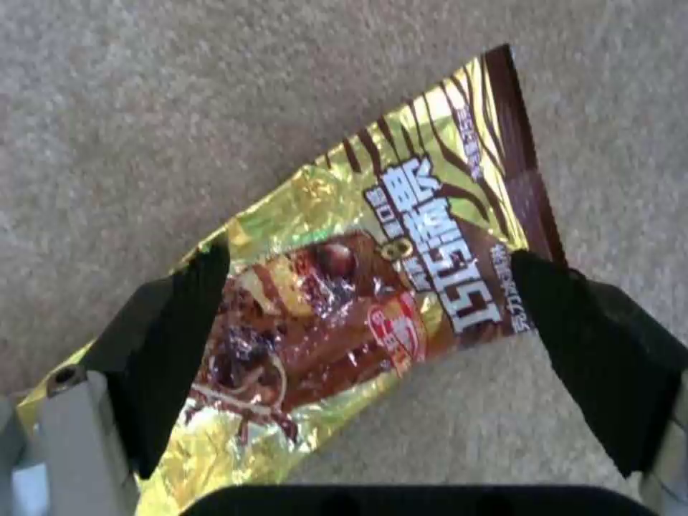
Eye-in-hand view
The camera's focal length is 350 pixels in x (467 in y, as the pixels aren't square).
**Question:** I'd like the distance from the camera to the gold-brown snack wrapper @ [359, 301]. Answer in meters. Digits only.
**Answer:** 0.135

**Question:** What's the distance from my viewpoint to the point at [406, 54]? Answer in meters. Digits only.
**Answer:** 0.140

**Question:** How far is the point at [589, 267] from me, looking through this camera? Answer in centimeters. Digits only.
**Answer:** 15.4

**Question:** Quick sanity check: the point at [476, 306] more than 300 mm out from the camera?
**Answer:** nope

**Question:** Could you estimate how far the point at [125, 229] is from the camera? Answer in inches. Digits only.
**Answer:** 5.2

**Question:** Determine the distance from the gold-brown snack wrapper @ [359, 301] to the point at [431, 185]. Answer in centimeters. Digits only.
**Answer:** 4.2

